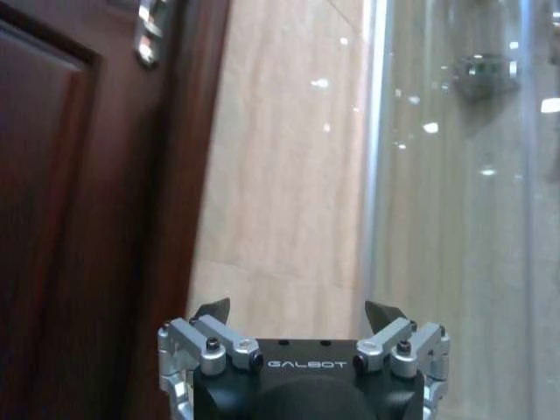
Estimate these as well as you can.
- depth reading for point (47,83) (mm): 501
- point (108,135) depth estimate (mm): 554
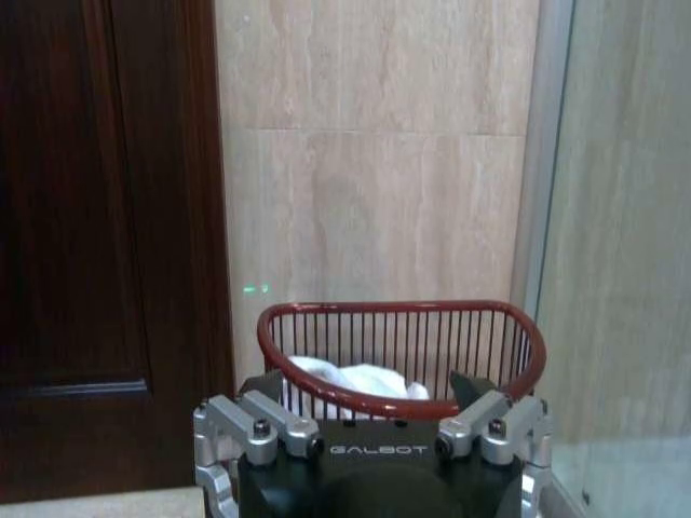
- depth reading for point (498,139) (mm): 558
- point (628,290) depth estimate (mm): 426
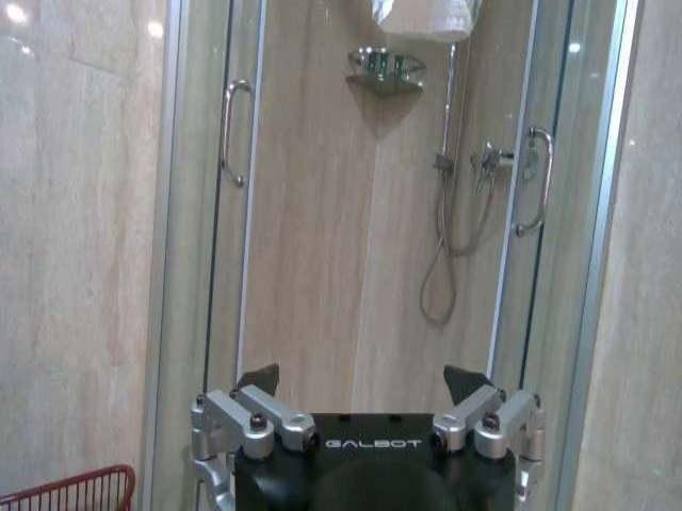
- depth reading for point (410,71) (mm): 1169
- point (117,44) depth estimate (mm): 802
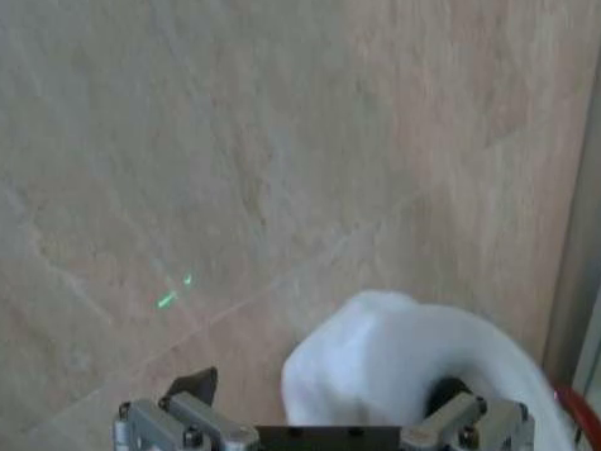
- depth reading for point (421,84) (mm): 290
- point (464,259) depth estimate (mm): 393
